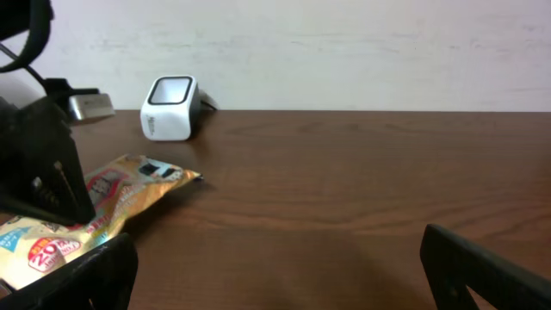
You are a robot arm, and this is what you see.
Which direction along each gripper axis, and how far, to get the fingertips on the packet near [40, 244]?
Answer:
0.220 m left, 0.116 m down and 0.129 m forward
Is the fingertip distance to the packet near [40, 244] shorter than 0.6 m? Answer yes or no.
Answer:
yes
